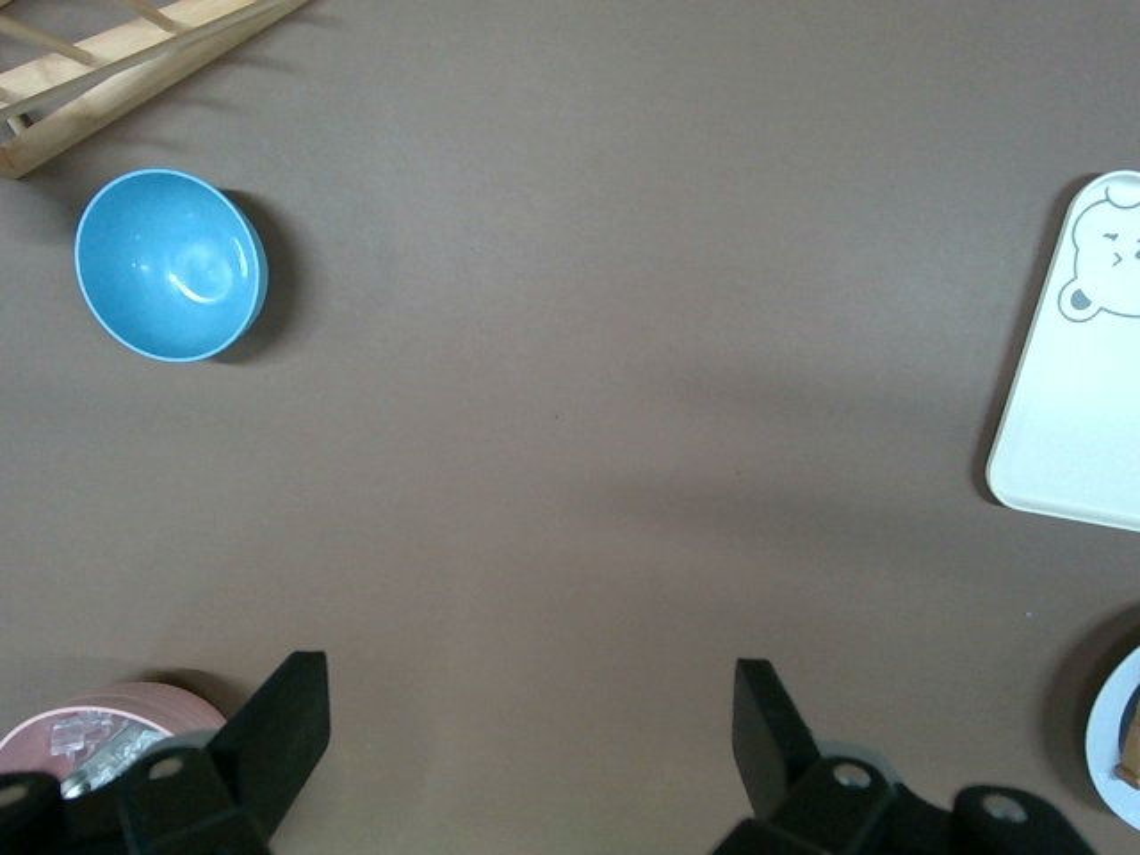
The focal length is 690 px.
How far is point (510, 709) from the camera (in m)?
0.617
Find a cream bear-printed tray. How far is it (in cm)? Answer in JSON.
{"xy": [1066, 446], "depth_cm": 55.5}
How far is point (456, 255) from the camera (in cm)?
53.7
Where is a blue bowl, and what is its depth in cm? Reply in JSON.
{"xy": [171, 271], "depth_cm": 52.6}
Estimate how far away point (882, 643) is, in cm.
59.8
